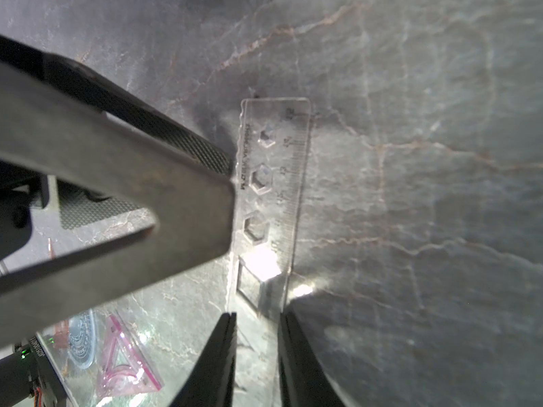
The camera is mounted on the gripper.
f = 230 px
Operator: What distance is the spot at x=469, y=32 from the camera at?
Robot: about 6.5 cm
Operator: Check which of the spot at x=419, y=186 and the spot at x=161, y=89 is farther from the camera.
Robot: the spot at x=161, y=89
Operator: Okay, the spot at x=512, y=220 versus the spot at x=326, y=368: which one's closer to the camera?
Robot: the spot at x=512, y=220
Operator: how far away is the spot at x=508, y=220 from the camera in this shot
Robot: about 6.6 cm
